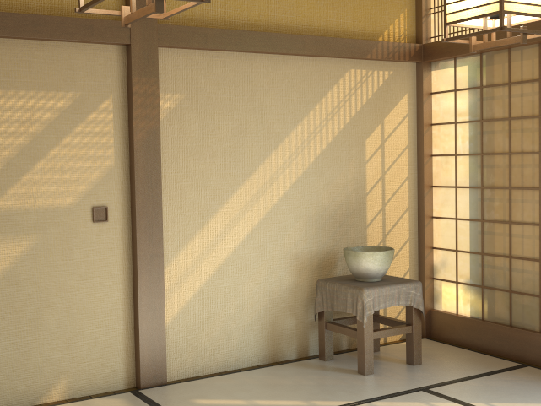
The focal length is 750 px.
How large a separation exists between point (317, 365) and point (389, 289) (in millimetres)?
761

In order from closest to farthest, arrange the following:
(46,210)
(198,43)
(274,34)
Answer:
1. (46,210)
2. (198,43)
3. (274,34)

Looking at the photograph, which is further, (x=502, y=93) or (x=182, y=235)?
(x=502, y=93)

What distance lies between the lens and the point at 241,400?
4.57 meters

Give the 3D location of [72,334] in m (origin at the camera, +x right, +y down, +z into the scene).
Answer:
(-1.25, 0.83, 4.64)

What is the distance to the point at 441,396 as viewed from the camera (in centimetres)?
465

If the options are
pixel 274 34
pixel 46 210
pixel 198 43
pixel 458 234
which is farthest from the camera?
pixel 458 234

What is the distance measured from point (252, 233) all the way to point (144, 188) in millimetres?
929

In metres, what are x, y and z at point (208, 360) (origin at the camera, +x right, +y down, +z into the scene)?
(-0.43, 1.09, 5.17)

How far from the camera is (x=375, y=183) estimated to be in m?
5.93

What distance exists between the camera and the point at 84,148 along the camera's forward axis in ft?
15.2

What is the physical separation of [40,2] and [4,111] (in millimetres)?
703

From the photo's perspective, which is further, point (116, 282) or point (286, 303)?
point (286, 303)

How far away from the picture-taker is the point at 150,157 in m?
4.80

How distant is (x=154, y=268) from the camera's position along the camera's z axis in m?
4.84

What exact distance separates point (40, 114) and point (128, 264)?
1.11 meters

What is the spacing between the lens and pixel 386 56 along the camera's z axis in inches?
230

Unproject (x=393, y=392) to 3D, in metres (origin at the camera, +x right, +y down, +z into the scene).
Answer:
(0.76, 1.18, 4.73)

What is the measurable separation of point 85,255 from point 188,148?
100cm

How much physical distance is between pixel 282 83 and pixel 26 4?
188 centimetres

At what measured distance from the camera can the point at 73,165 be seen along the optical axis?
15.1 ft

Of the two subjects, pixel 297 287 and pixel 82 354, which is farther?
pixel 297 287

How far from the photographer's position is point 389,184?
6.01 m
